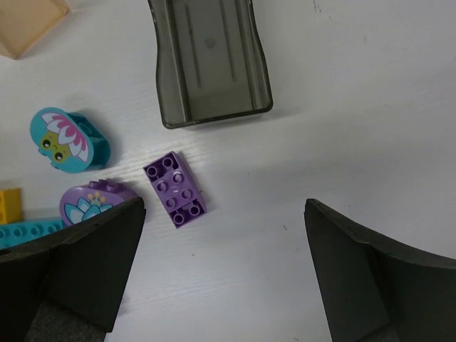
[request] hand lined up w/ the purple lego at <169, 177> to within 4 cm? Answer yes or no.
[reply] No.
[request] How far does the hand need to go straight ahead to be even with the teal oval lego at <65, 137>?
[reply] 9.0 cm.
[request] Do we move right or left to line up with the teal oval lego at <65, 137>?
[reply] Left.
[request] Forward distance along the approach axis, fingertips to the purple lego at <169, 177>?
[reply] 7.2 cm.
